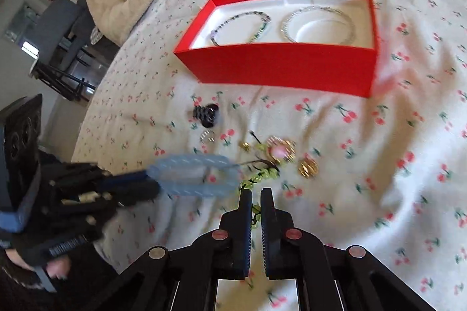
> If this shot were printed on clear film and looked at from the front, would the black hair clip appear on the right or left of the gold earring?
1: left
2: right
1
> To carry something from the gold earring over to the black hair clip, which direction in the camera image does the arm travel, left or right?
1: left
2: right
1
